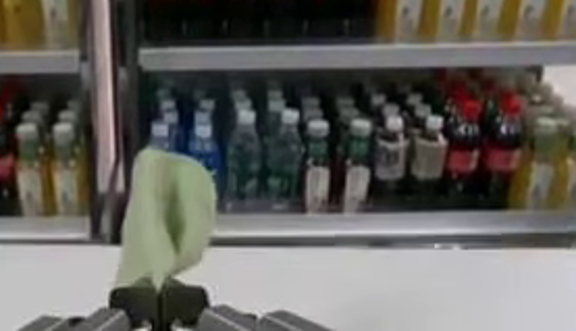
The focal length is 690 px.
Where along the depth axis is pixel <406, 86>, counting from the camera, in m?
1.528 metres
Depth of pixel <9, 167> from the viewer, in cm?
127.2 centimetres
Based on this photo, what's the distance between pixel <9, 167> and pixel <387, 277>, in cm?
101.4 centimetres
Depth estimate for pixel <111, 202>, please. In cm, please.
123.8 centimetres
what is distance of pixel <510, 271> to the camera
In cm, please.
47.8 centimetres
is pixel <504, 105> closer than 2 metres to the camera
Yes
